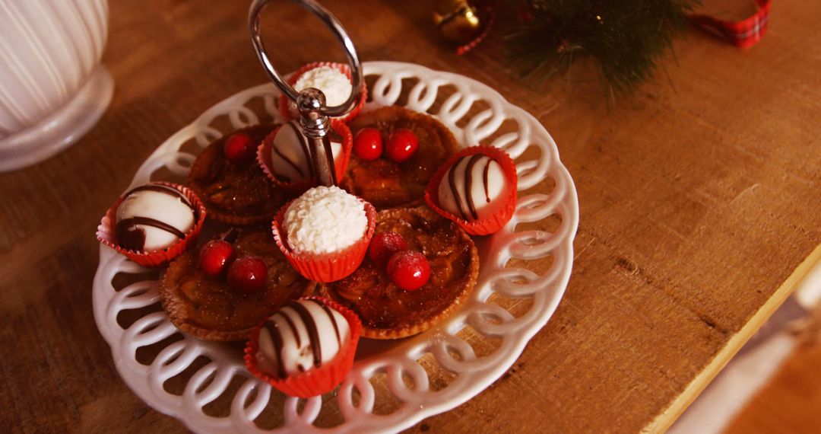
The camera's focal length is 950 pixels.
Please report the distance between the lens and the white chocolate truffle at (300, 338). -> roughly 36.5 cm
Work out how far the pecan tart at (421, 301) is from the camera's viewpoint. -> roughly 40.4 cm
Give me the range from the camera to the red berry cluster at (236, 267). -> roughly 41.0 cm
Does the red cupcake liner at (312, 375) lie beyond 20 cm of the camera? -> yep
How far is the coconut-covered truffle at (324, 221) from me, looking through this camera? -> roughly 39.6 cm
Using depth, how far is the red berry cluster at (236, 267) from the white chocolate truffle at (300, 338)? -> roughly 6.1 cm
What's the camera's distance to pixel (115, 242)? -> roughly 42.5 cm
